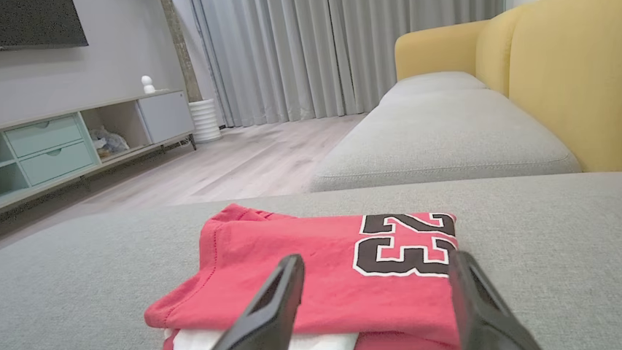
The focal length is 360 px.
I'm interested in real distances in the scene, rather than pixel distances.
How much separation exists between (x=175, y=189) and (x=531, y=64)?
6.206 ft

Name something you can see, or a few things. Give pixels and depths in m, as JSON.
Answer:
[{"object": "TV cabinet", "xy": [36, 155], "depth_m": 2.086}]

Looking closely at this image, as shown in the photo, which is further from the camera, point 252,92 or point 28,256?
point 252,92

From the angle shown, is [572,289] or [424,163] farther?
[424,163]

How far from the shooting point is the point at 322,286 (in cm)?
23.7

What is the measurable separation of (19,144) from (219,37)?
2.52m

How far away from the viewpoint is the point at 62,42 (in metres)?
2.61

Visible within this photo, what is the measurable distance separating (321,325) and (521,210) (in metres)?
0.25

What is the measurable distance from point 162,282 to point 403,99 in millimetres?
1239

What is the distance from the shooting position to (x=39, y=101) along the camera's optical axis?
8.217 feet

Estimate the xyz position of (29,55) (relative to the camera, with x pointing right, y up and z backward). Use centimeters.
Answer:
(-164.6, 69.2, -248.1)

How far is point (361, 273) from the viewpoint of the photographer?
0.762 feet

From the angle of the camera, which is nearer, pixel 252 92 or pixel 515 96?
pixel 515 96

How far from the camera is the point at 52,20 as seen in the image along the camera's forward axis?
256.9 cm

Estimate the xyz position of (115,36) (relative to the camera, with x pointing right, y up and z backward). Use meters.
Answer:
(-1.441, 1.013, -3.117)

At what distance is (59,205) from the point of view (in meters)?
2.37

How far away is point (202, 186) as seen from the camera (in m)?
2.21

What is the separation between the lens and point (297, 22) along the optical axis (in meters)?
3.86
